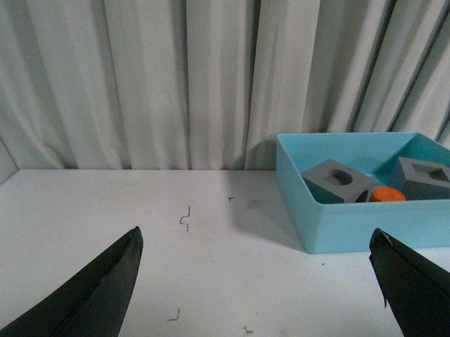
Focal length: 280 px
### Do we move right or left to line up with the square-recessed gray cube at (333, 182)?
To line up with the square-recessed gray cube at (333, 182), the gripper must shift right.

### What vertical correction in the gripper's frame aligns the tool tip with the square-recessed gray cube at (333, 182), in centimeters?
The up/down move of the end effector in its own frame that lines it up with the square-recessed gray cube at (333, 182) is 17.7 cm down.

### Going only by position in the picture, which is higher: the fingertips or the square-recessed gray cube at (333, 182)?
The square-recessed gray cube at (333, 182) is higher in the picture.

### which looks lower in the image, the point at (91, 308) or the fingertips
In the image, the point at (91, 308) appears lower than the fingertips.

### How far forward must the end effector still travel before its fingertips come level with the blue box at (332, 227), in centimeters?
Only counting the approach direction, the blue box at (332, 227) is forward of the fingertip plane by 22.8 cm.

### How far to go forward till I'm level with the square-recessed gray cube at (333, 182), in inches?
Depth-wise, along the approach, the square-recessed gray cube at (333, 182) lies in front of the fingers by 12.4 in.

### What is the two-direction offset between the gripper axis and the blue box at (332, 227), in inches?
Aligning the claw with the blue box at (332, 227) in gripper coordinates takes 5.7 in to the right and 7.8 in down.

